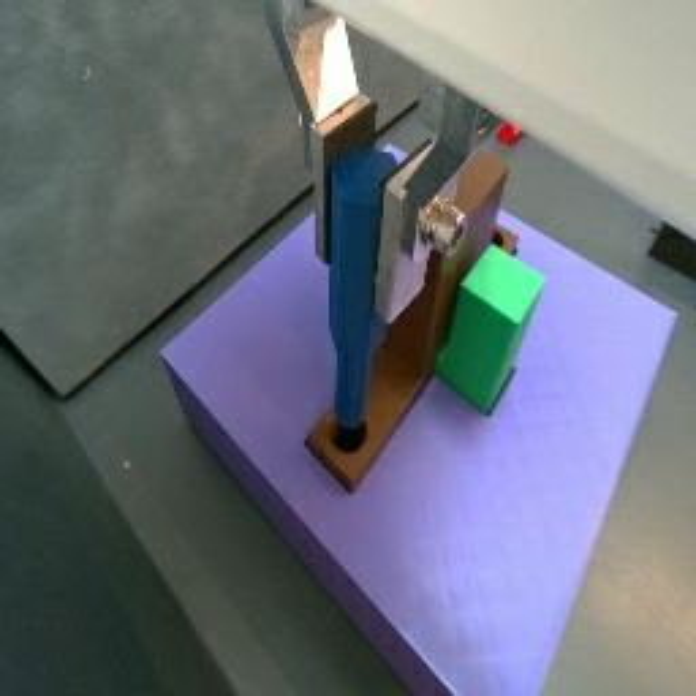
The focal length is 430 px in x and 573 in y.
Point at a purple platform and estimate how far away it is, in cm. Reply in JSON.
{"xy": [466, 553], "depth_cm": 19.5}
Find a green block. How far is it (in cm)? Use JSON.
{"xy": [496, 303], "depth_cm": 19.8}
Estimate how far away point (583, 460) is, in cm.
21.7
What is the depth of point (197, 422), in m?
0.28
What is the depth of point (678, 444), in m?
0.28
